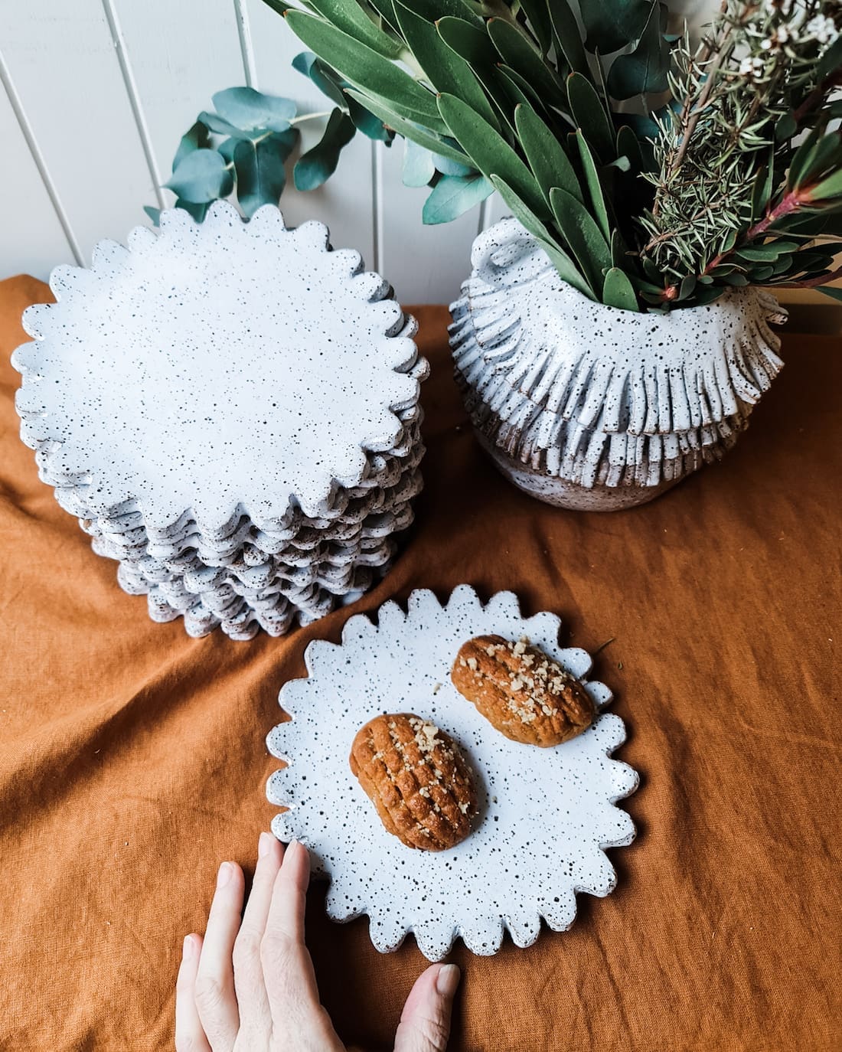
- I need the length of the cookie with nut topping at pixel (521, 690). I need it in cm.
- The length of the cookie with nut topping at pixel (521, 690) is about 6.8 cm.
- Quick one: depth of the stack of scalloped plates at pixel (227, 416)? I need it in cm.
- As far as I can tell, the stack of scalloped plates at pixel (227, 416) is 51.3 cm from the camera.
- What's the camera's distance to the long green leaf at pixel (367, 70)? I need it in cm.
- As far as I can tell, the long green leaf at pixel (367, 70) is 49.6 cm from the camera.
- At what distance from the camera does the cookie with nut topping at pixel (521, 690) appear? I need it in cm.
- The estimated depth of the cookie with nut topping at pixel (521, 690) from the camera is 54.4 cm.
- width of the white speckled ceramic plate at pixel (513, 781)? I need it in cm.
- The white speckled ceramic plate at pixel (513, 781) is roughly 17.0 cm across.
